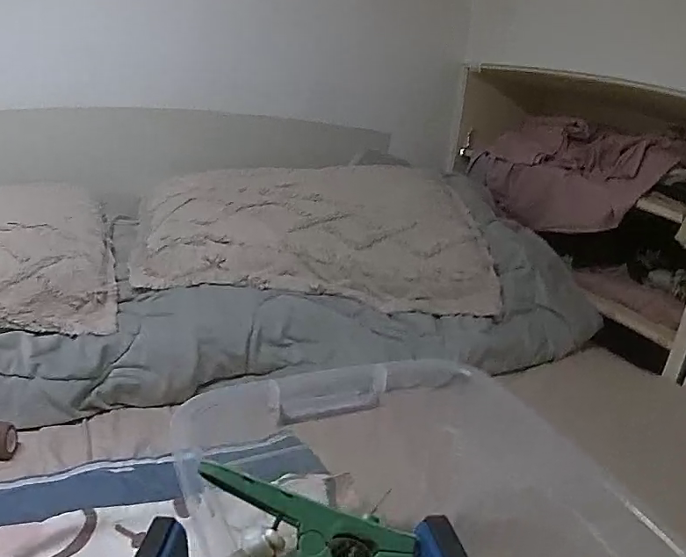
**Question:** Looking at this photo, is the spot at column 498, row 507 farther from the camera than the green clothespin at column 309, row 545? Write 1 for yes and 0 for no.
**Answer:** 1

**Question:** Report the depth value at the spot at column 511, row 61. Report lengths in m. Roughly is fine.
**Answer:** about 1.35 meters

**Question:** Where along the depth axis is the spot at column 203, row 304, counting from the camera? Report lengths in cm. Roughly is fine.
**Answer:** about 79 centimeters

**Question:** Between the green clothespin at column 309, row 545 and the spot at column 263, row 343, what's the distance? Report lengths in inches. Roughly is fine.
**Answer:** about 28 inches

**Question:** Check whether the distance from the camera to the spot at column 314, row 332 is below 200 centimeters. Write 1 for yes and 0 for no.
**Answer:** 1

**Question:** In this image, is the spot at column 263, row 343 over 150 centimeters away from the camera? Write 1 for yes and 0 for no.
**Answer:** 0

